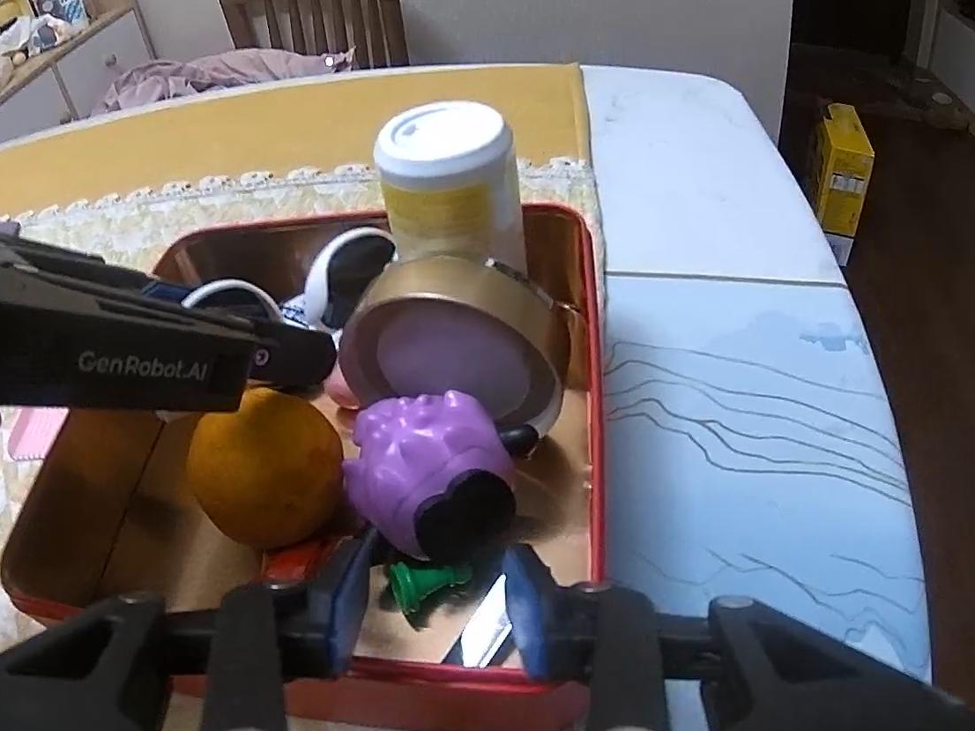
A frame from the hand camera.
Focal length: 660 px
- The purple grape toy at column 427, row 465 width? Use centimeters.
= 5.3
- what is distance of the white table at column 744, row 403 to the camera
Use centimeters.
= 25.4
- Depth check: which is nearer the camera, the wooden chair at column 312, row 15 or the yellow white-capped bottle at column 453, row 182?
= yellow white-capped bottle
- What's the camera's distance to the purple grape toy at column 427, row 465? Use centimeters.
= 19.2
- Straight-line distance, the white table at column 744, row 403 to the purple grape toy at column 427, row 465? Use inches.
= 5.8
